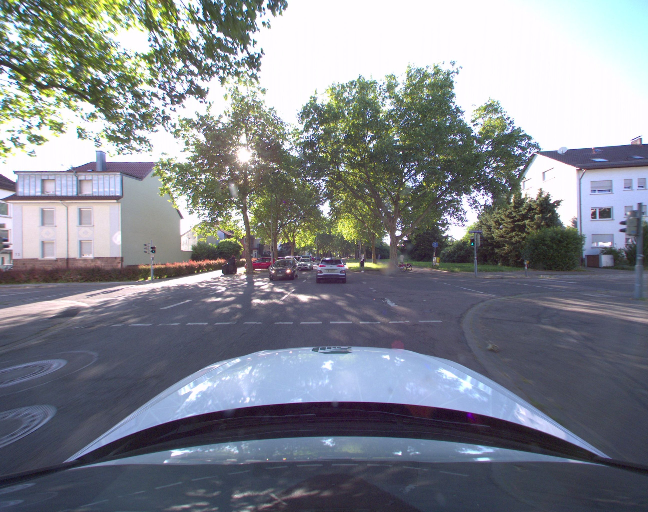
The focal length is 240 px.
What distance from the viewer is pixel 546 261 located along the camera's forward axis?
2140 cm

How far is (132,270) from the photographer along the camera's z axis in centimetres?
1960

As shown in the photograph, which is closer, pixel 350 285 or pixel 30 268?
pixel 350 285

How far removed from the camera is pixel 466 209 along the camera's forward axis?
28.3 meters

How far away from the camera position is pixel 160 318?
6.42 meters

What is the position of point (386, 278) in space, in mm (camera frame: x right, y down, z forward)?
(4328, 1721, 18050)

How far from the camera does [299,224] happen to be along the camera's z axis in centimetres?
4197

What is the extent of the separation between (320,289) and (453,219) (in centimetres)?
2031

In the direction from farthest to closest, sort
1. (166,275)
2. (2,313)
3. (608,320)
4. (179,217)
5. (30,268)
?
(179,217) → (30,268) → (166,275) → (2,313) → (608,320)

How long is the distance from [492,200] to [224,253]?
3621 cm

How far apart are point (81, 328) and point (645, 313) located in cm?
1432

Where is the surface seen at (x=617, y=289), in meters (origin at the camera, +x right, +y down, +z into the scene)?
(13.35, 1.58, 11.19)

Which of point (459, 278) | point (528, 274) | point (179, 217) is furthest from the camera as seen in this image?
point (179, 217)

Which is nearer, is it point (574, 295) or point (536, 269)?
point (574, 295)

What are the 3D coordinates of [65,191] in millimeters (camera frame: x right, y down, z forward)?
(-24852, -5908, 22913)

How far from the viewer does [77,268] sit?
19.6 metres

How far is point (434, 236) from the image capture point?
5439 cm

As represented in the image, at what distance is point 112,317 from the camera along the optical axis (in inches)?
274

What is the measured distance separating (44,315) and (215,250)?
102ft

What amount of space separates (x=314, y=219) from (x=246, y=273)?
20.5m

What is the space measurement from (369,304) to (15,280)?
94.4 feet

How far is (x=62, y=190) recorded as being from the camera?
902 inches

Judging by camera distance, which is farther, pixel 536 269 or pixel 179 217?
pixel 179 217
